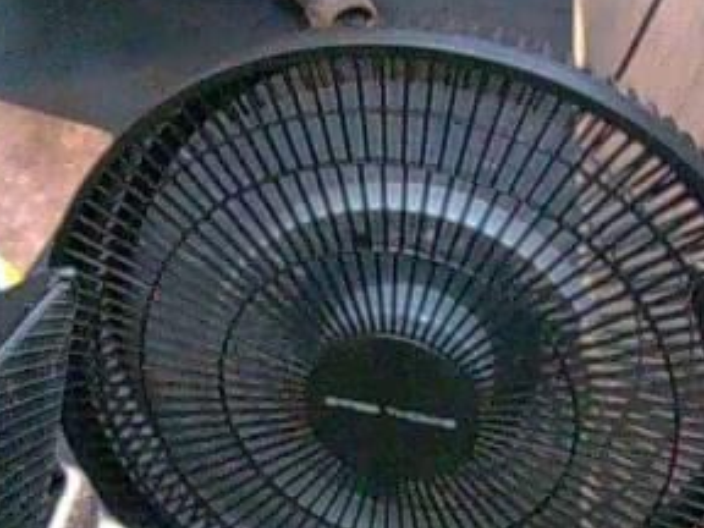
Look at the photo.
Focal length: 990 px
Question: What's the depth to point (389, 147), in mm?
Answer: ~407mm

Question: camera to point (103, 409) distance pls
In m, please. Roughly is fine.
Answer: ~0.50m

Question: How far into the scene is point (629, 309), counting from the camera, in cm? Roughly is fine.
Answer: ~43cm

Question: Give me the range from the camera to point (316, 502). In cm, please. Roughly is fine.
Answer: ~51cm

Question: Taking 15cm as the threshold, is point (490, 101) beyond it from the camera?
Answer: Yep

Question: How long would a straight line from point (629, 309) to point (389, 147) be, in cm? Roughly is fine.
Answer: ~12cm

